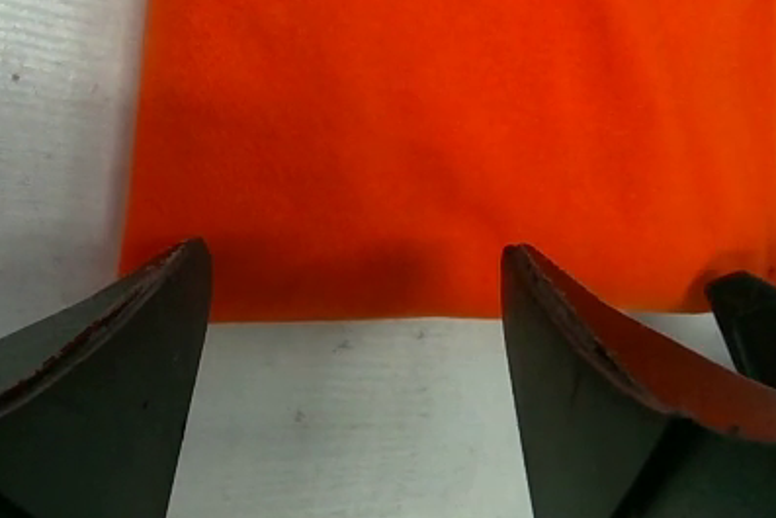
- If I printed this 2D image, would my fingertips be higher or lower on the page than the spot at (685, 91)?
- Lower
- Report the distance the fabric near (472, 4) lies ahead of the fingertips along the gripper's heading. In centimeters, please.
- 7.8 cm
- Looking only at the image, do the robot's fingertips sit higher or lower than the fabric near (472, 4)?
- Lower
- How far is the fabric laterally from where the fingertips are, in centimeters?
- Right by 2.7 cm
